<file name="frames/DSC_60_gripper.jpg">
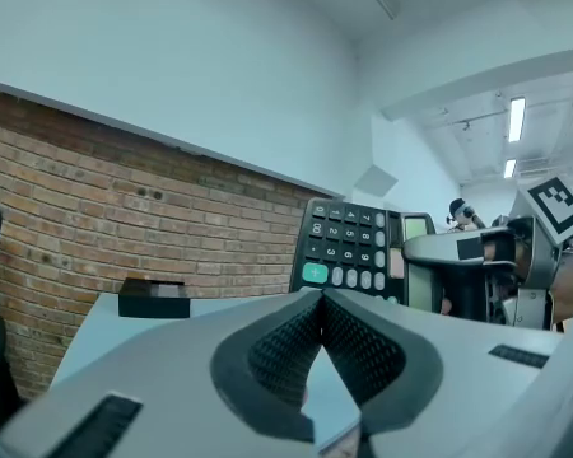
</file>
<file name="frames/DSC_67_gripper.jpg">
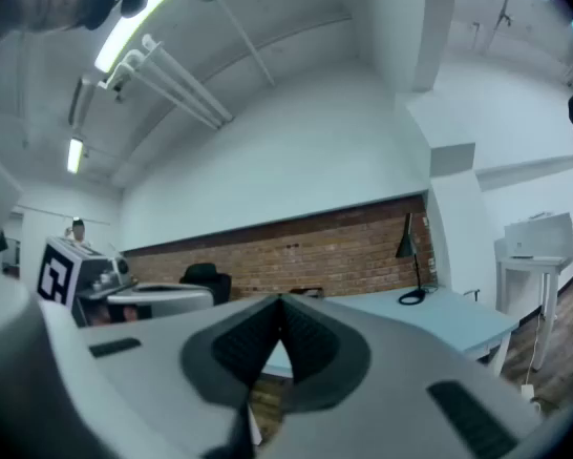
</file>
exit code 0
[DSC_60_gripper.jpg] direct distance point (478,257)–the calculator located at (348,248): 128 millimeters
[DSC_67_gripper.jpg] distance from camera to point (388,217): 1056 millimeters
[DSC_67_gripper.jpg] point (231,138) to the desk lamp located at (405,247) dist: 1856 millimeters
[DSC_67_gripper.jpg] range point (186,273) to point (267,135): 1475 millimeters
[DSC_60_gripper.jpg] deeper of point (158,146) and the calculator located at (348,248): point (158,146)
